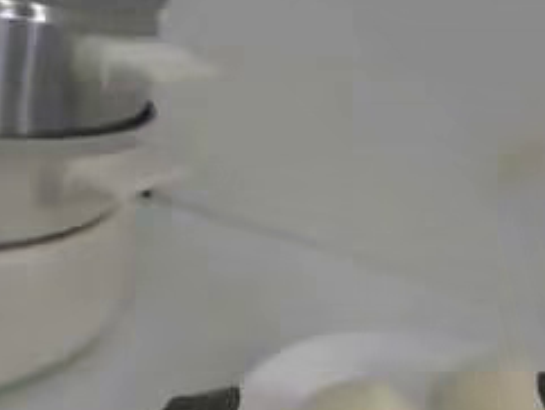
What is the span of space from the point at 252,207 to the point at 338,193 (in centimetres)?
8.5

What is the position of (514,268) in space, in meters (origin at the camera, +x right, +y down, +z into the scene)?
(0.223, 0.058, 0.665)

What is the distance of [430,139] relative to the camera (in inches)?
26.07

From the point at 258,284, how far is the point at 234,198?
119 mm

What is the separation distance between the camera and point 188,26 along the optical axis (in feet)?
2.303

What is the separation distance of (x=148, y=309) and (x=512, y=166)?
0.340 meters

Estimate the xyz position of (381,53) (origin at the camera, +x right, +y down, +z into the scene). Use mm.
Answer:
(98, -135, 660)

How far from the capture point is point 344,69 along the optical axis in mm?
671

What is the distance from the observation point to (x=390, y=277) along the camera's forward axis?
2.296 feet

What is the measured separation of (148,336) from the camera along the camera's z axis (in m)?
0.494

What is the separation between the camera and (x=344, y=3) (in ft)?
2.168

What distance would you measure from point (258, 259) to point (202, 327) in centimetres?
15.1

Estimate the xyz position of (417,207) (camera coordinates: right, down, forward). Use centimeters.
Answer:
(13.4, 0.2, 67.8)

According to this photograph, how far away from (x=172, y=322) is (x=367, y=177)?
9.78 inches

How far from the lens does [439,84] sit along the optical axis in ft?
2.136

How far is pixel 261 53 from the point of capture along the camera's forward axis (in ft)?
2.258

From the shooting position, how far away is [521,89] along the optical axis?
633 millimetres

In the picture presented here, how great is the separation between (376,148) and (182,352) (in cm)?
28.2
